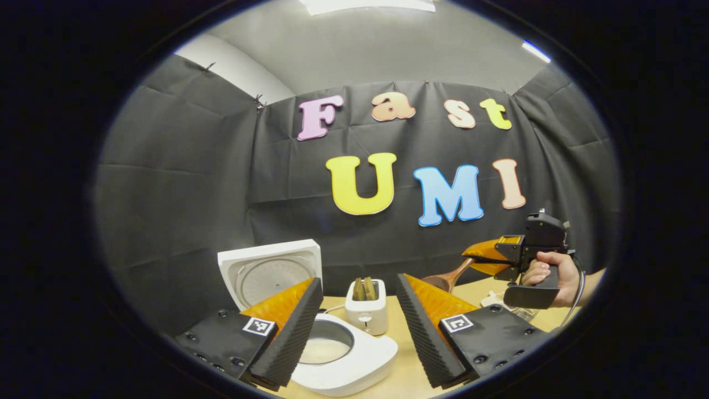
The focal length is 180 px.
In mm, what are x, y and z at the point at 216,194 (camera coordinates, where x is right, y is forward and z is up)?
(-712, 703, 44)

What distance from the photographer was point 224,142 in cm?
75.0

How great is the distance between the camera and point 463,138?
770 mm

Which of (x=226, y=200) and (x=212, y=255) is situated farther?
(x=226, y=200)

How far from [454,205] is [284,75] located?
266.5 centimetres

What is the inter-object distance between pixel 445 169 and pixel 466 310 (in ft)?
2.82

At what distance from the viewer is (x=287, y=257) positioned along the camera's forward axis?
37.7 cm

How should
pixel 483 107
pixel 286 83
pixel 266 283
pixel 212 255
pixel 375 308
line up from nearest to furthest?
pixel 266 283 < pixel 375 308 < pixel 212 255 < pixel 483 107 < pixel 286 83

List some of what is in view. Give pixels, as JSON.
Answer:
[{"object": "bench", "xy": [407, 363]}, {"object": "rice cooker", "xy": [338, 354]}]

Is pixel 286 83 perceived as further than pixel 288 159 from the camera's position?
Yes

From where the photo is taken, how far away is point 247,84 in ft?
4.01

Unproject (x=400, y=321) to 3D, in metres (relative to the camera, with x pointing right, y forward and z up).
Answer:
(0.176, 0.527, -0.535)

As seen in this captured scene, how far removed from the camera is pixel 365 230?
851 mm

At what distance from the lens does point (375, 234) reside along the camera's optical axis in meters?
0.84

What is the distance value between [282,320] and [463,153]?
39.24 inches

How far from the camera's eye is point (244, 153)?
90.4 cm

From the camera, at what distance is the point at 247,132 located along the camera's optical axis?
0.93 m

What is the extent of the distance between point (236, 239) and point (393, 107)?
1.22 m
